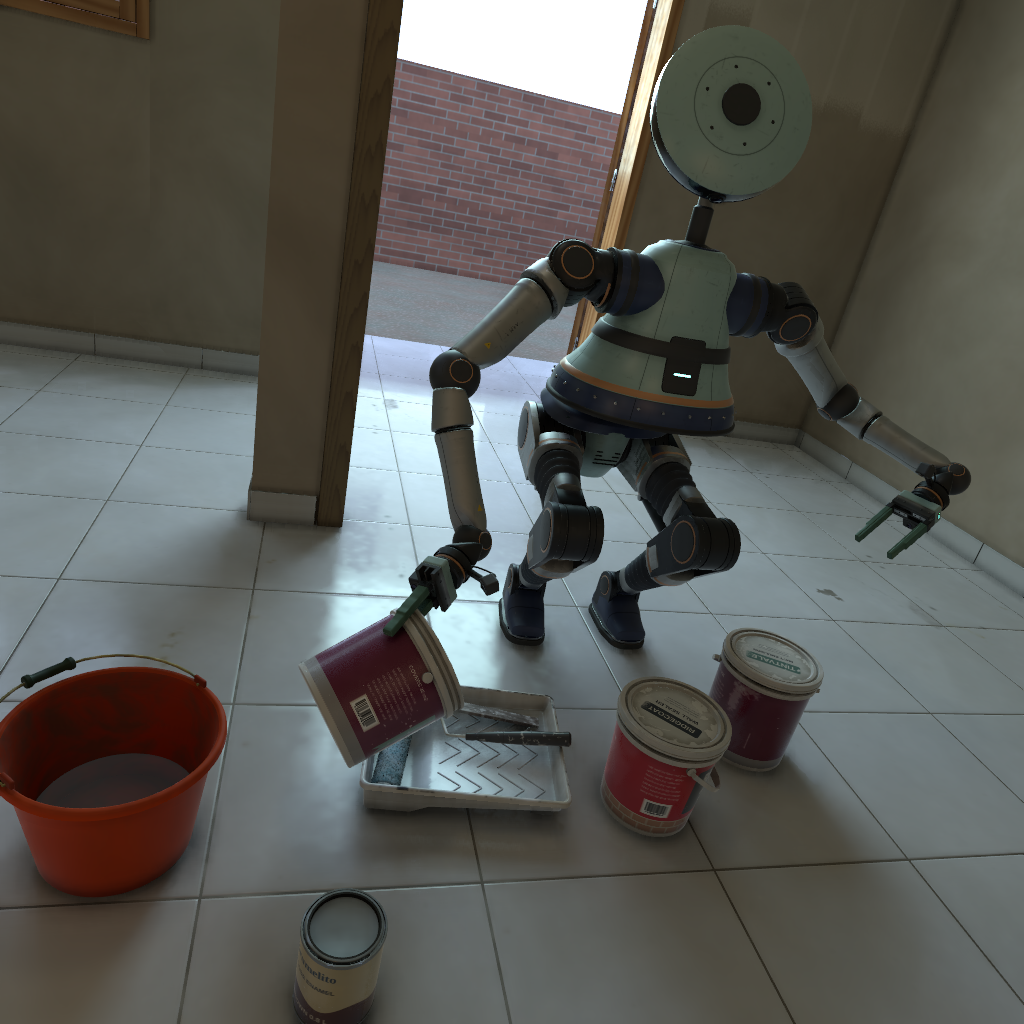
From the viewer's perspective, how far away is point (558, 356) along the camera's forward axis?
4.775m

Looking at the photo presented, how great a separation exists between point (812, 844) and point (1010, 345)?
226.9 cm

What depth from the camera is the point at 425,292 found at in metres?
6.025

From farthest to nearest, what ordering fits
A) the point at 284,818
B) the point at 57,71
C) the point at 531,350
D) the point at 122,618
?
the point at 531,350, the point at 57,71, the point at 122,618, the point at 284,818

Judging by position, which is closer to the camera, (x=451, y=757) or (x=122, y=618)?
(x=451, y=757)

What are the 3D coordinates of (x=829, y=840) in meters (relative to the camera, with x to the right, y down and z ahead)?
(0.578, 0.599, 1.357)

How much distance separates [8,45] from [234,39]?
2.412 ft

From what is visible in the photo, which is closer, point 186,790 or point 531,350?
point 186,790

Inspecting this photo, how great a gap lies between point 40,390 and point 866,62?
349.1 centimetres

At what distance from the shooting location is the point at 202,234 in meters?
2.892

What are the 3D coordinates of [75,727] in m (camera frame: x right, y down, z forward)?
(-0.639, 0.316, 1.091)

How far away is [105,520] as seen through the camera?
1868 mm

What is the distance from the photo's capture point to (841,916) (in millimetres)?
1208

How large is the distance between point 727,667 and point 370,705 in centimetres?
74.1

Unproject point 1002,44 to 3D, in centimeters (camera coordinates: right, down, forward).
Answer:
(190.5, -181.6, 289.4)

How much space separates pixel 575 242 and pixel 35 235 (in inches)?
96.46

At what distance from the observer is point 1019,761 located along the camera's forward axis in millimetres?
1702

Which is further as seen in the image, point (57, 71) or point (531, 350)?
point (531, 350)

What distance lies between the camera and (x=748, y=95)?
49.46 inches

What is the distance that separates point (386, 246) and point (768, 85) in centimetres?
630.9

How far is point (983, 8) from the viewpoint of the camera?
2994 mm

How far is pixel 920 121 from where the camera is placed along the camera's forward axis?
10.708 feet

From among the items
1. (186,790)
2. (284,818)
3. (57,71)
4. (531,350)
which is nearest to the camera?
(186,790)
